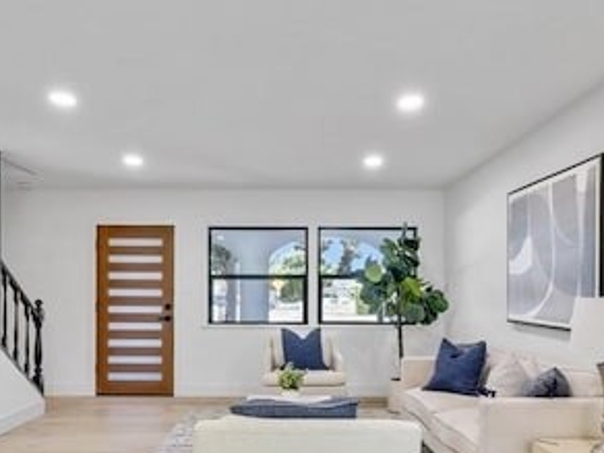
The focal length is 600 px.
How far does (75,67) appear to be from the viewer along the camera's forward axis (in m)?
3.48

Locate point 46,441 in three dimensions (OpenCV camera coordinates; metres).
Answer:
(-2.16, 1.83, 4.89)

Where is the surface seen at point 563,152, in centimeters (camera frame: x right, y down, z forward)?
(180, -49, 427)

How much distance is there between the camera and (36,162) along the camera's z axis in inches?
231

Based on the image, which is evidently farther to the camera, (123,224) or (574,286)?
(123,224)

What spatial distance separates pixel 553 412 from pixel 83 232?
5.87m

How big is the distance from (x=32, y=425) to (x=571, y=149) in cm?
516

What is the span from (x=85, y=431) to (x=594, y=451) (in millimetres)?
4312

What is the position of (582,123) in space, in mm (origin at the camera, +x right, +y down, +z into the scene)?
(1812, -647, 4034)

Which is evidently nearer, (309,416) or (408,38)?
(309,416)

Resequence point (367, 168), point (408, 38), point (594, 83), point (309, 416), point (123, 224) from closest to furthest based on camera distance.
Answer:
1. point (309, 416)
2. point (408, 38)
3. point (594, 83)
4. point (367, 168)
5. point (123, 224)

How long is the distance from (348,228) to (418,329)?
1.51 metres

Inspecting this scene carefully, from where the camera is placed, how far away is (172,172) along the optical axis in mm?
6362

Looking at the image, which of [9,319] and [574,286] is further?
[9,319]

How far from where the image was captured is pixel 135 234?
289 inches

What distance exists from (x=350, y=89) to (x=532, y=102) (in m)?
1.26

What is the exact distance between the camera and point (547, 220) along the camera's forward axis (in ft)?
14.4

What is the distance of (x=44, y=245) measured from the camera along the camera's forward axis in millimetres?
7294

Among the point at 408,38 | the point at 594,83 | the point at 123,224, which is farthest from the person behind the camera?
the point at 123,224

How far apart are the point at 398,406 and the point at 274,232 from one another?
2.87 m

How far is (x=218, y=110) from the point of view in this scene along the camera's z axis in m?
4.29

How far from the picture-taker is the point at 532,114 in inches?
174

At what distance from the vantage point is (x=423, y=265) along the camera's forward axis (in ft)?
24.3
